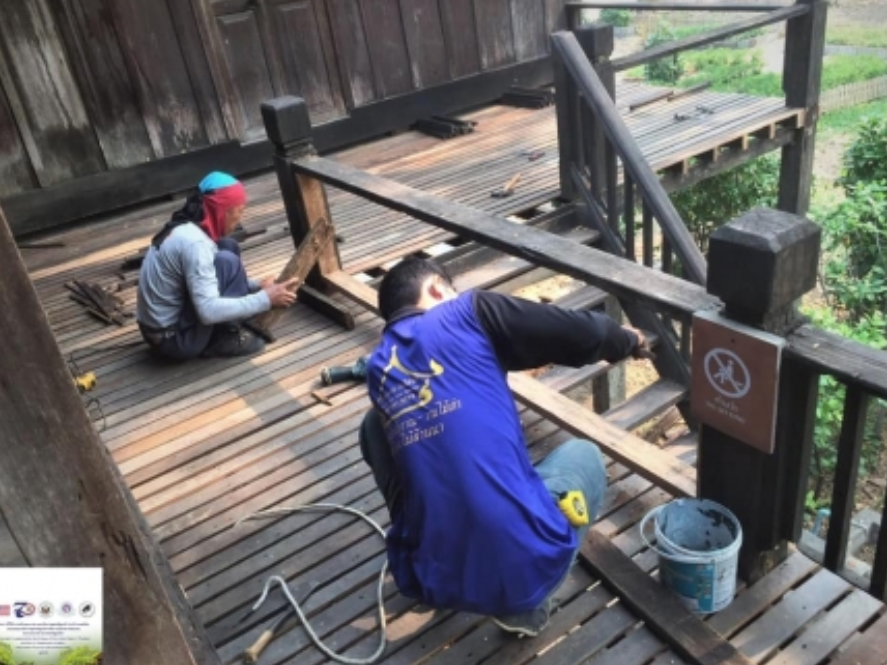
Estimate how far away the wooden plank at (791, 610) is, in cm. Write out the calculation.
Edge pixels: (743, 653), (835, 576)
Actual size ≈ 38.1 cm
Size in the image = √((835 - 743)² + (653 - 576)²) = 120 px
Focal length ≈ 760 px
Distance = focal length × actual size / size in the image = 760 × 38.1 / 120 = 241.3 cm
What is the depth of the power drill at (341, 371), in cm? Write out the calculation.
Edge pixels: (319, 374), (367, 369)
Actual size ≈ 24.5 cm
Size in the image = √((367 - 319)² + (374 - 369)²) = 48 px
Distance = focal length × actual size / size in the image = 760 × 24.5 / 48 = 387.9 cm
